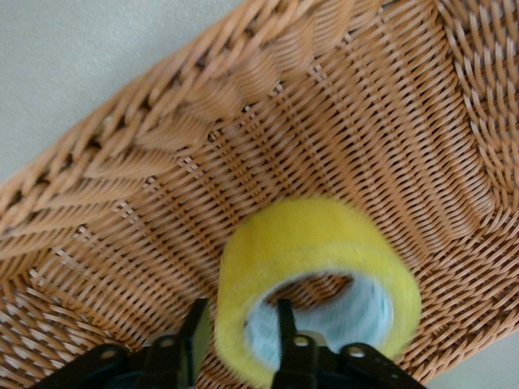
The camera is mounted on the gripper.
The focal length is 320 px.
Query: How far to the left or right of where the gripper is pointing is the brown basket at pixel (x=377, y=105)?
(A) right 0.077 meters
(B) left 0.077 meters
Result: A
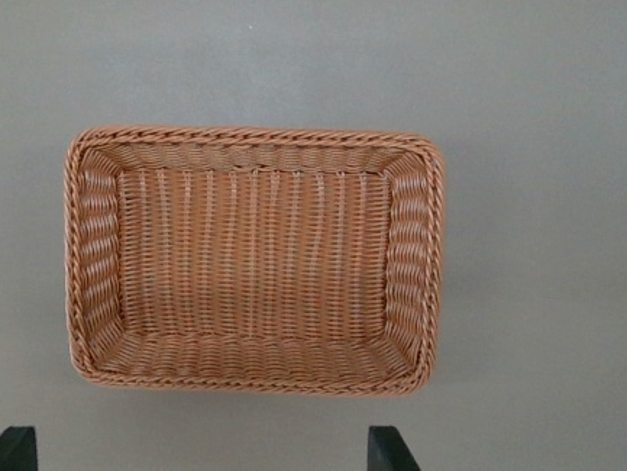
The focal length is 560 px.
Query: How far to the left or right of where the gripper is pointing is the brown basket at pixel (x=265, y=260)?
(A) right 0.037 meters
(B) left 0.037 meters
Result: A
